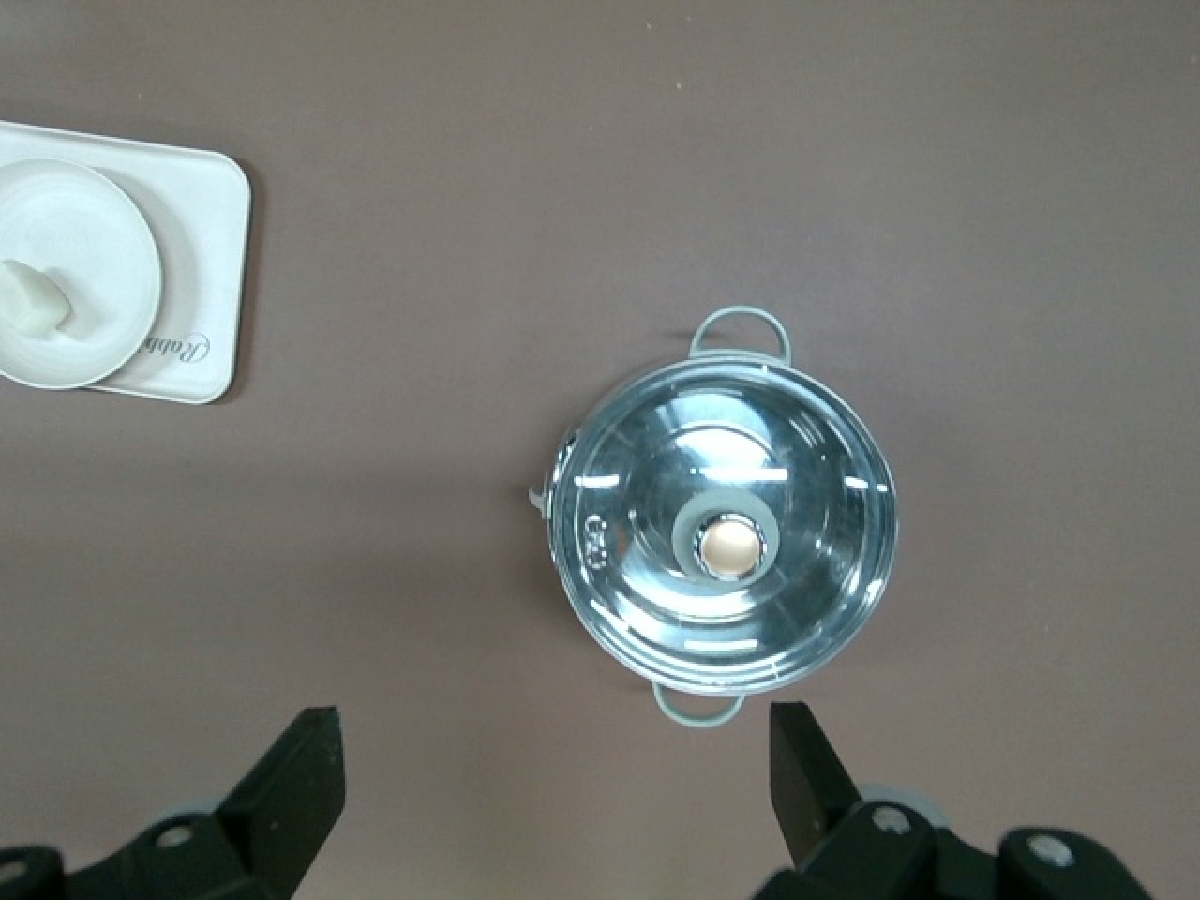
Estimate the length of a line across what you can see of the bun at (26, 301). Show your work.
True size ≈ 5.1 cm
Edge pixels: (13, 327), (42, 274)
Size in the image = sqrt((42 - 13)^2 + (327 - 274)^2) = 60 px
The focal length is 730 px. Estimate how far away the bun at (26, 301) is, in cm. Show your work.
Depth = focal length * true size / size in the image = 730 * 5.1 / 60 = 62.0 cm
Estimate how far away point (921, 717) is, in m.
0.648
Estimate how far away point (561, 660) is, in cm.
66.1
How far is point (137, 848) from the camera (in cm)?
10.1
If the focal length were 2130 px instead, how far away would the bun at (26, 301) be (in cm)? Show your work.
Depth = focal length * true size / size in the image = 2130 * 5.1 / 60 = 181.1 cm
